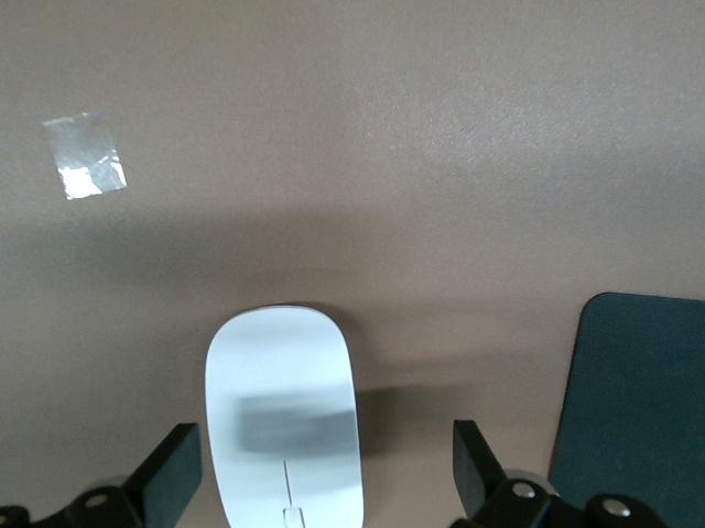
Input: camera to the mouse located at (288, 413) distance pls
I need it in cm.
Output: About 16.8 cm
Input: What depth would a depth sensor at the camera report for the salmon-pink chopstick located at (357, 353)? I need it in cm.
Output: I don't see the salmon-pink chopstick anywhere in the frame.
